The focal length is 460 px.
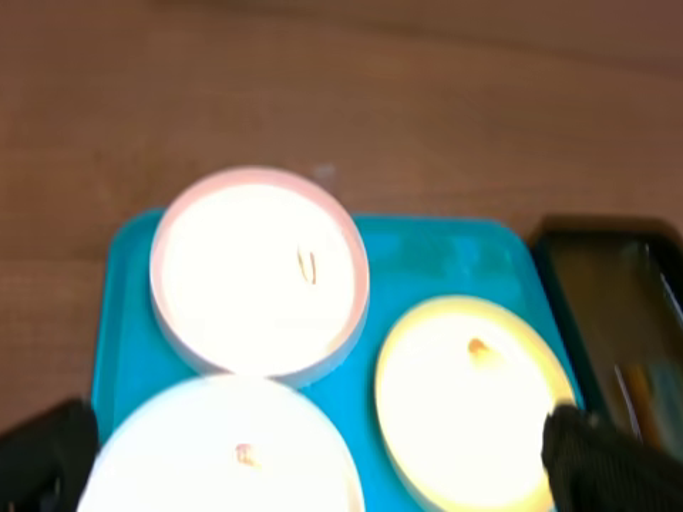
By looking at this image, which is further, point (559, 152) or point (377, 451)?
point (559, 152)

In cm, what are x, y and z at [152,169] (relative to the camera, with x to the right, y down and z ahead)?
(-18.3, -8.4, 44.0)

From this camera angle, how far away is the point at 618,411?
0.445 meters

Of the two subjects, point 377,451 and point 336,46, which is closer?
point 377,451

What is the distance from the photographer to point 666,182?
647mm

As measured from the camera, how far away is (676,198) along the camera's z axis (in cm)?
63.5

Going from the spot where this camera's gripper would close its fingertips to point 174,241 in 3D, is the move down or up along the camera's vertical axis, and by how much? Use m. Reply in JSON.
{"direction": "up", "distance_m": 0.047}

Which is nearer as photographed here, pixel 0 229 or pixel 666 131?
pixel 0 229

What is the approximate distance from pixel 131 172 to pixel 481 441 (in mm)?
399

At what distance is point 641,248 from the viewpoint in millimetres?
553

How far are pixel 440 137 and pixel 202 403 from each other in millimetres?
412

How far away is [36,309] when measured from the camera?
0.350m

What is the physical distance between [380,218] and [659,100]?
0.578m

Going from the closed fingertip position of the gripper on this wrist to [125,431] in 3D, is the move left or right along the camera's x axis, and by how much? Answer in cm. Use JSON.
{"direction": "left", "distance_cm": 14.3}

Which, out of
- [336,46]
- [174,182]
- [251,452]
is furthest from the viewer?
[336,46]

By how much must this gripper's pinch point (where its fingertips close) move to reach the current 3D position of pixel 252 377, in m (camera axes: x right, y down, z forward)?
(-0.063, 0.059, 0.255)

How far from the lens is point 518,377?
0.432m

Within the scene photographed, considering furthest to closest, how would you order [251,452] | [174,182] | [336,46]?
1. [336,46]
2. [174,182]
3. [251,452]

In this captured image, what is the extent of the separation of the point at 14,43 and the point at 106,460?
440 mm

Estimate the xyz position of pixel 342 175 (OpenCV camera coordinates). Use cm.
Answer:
(0.0, -8.7, 49.9)

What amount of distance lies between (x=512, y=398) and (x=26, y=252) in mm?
439

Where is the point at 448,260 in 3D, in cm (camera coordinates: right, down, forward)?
(10.9, 0.5, 47.9)

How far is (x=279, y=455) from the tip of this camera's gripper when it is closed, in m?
0.270

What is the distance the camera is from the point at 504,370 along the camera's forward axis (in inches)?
17.03

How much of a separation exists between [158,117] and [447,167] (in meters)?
0.326

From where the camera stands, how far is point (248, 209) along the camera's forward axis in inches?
16.41

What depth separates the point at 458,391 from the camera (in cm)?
41.1
